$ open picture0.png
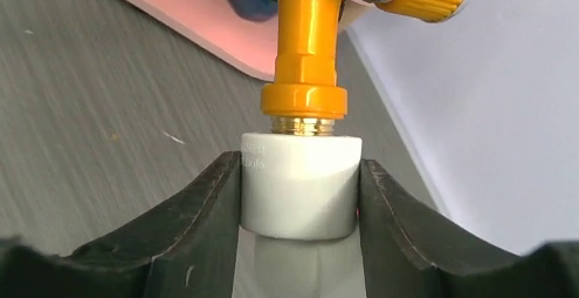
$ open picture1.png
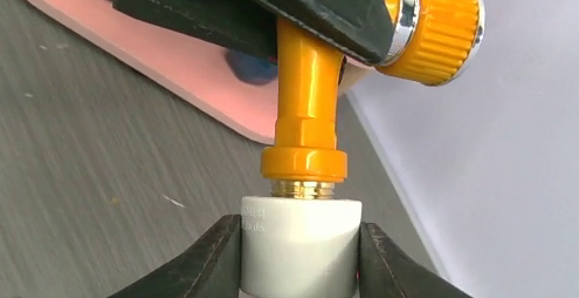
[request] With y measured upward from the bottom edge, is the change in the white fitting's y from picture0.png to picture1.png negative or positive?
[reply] Negative.
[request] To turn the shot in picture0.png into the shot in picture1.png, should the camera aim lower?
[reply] No.
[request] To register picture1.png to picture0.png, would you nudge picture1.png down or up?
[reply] Up.
